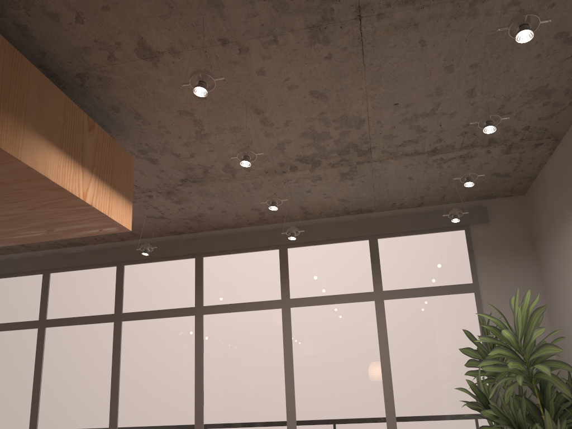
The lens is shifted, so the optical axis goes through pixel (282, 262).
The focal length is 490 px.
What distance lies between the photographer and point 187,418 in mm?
5384

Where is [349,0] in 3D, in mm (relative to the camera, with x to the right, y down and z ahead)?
(350, -1364, 2572)

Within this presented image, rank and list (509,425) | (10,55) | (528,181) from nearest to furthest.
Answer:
(10,55) < (509,425) < (528,181)

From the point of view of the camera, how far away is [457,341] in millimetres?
5012

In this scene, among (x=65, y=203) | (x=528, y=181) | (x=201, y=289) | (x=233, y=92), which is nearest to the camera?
(x=65, y=203)

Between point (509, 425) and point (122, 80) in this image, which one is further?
point (509, 425)

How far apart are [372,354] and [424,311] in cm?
71

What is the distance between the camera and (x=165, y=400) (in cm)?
549

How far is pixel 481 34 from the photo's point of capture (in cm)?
286

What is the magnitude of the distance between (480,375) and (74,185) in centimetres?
380

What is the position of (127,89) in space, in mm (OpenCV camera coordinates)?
(-1006, -1123, 3206)

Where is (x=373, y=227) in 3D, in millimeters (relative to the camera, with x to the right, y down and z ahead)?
(1013, -391, 5455)

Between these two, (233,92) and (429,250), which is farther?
(429,250)

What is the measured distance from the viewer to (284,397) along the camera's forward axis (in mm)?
5228

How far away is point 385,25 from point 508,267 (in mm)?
3241

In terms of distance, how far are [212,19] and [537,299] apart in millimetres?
2783

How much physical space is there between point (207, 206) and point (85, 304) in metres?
2.12

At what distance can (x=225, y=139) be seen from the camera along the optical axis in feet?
12.7

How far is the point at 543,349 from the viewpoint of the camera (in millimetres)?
3248

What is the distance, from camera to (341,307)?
5.35m

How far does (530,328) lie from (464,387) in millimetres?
1663

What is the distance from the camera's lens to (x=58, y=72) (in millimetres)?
3013

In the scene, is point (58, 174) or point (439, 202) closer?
point (58, 174)
